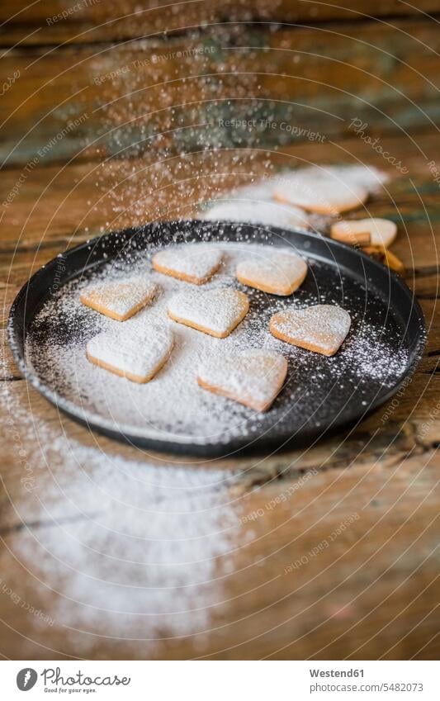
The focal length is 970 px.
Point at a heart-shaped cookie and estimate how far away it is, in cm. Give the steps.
Position in the image: (320, 192)
Endpoints: (275, 188), (367, 197)
Span in the image = sqrt((367 - 275)**2 + (197 - 188)**2) = 92 px
Physical span ~ 8.5 cm
Depth = focal length * physical span / span in the image = 970 * 8.5 / 92 = 89.6 cm
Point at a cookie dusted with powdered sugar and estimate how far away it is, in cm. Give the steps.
Position in the image: (245, 377)
Endpoints: (197, 376), (285, 378)
Span in the image = sqrt((285 - 197)**2 + (378 - 376)**2) = 88 px
Physical span ~ 5.5 cm
Depth = focal length * physical span / span in the image = 970 * 5.5 / 88 = 60.6 cm
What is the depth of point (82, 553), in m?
0.542
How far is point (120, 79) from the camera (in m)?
0.975
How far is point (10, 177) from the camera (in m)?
0.936
